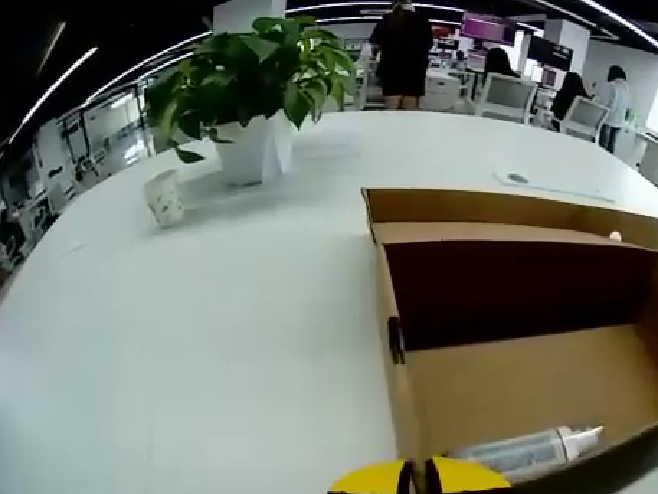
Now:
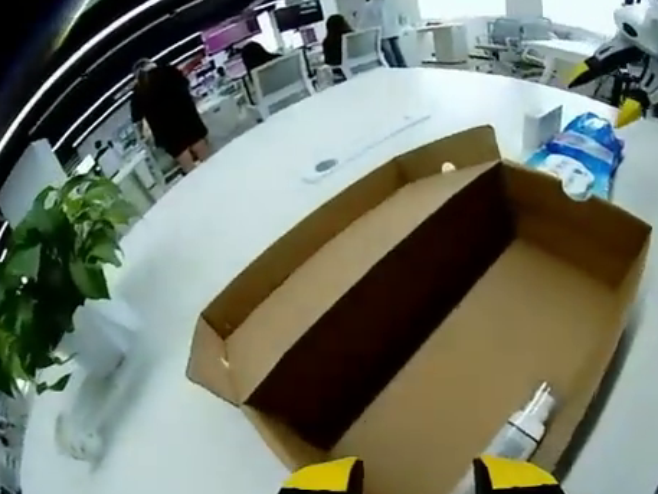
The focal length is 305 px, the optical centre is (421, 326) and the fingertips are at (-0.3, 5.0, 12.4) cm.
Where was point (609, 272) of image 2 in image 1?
out of view
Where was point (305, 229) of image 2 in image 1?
[487, 199]
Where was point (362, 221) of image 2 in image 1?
[531, 227]
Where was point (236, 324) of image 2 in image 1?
[385, 220]
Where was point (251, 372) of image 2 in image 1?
[394, 236]
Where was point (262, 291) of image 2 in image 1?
[423, 214]
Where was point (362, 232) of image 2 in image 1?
[529, 230]
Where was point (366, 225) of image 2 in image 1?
[532, 230]
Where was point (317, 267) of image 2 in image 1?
[482, 227]
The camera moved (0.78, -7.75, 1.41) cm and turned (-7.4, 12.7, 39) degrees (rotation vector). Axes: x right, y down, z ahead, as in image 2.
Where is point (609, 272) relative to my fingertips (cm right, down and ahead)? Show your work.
Match in image 1: out of view, so can't triangulate
Depth ≈ 25.4 cm
Right of the camera ≈ 18.4 cm
Down from the camera ≈ -5.2 cm
Offset = (right, down, depth) - fingertips = (18.4, -5.2, 25.4) - (-0.3, 5.0, 12.4) = (18.7, -10.2, 13.0) cm
Is that point where the fingertips would close? no
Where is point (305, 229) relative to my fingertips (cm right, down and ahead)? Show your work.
Match in image 1: (487, 199)
Lens distortion: noticeable, but triangulation still works here
Without the rotation = (487, 199) rotated by (7.4, -12.7, -39) degrees = (311, 160)
Disparity in y = 160 - 229 = -69 px
Pixels from centre = 160 - 326 = -166 px
Depth = (focal length × move down - pixels from centre × move ahead) / disparity = (305 × (-7.75) - (-166) × 1.41) / (-69) = (-2363.75 - (-234.06)) / (-69) = -2129.69 / (-69) = 30.9 cm
Right of the camera ≈ -12.8 cm
Down from the camera ≈ -10.7 cm
Offset = (right, down, depth) - fingertips = (-12.8, -10.7, 30.9) - (-0.3, 5.0, 12.4) = (-12.5, -15.7, 18.5) cm
Is that point where the fingertips would close? no
